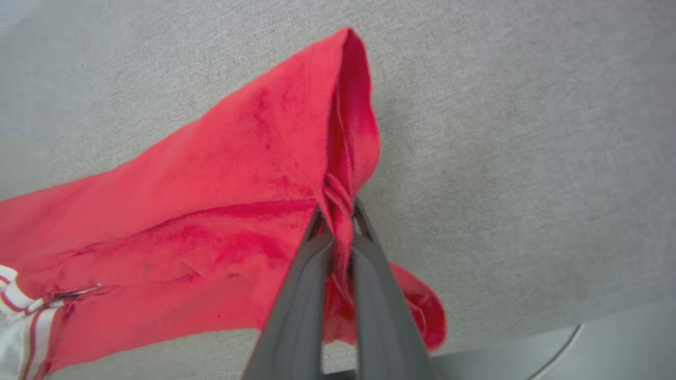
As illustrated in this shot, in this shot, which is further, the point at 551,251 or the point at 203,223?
the point at 203,223

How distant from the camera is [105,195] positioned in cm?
18.2

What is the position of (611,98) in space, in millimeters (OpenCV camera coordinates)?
(159, -51, 141)

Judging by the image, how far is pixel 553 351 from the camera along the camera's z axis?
14.9cm

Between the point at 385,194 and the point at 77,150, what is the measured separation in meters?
0.27

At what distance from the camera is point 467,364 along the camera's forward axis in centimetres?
16.0

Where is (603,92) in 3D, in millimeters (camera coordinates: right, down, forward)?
(155, -55, 142)

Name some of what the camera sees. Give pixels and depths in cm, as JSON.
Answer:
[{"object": "garment", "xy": [211, 200], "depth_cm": 15.0}]

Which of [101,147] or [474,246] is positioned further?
[101,147]

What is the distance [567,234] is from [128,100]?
1.080 feet

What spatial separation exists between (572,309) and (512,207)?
0.07 metres

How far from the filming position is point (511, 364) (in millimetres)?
154

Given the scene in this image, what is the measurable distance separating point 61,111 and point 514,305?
0.41 metres

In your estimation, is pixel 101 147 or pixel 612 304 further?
pixel 101 147

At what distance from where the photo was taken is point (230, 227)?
0.17 meters

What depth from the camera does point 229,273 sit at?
6.92 inches

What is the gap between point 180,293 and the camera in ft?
0.61

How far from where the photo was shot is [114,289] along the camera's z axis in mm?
202
